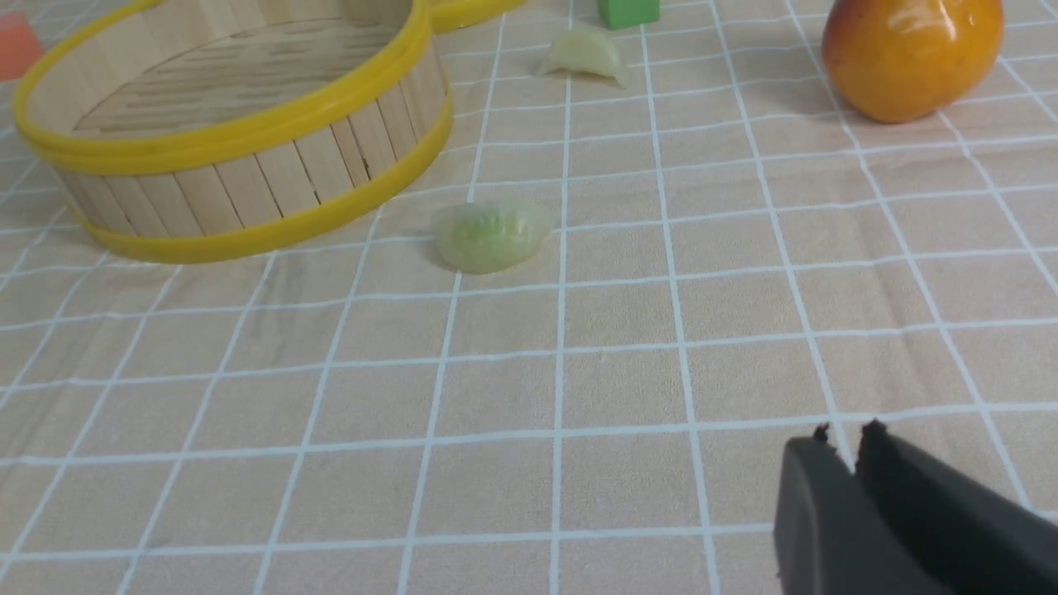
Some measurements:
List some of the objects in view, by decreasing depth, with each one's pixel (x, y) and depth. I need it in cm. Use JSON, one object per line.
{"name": "pale green object", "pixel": [581, 48], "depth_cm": 46.4}
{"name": "round wooden tray", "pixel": [141, 122], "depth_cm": 43.8}
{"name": "orange pumpkin", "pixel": [893, 61], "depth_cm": 34.8}
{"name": "pale green object", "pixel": [484, 237], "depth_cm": 33.2}

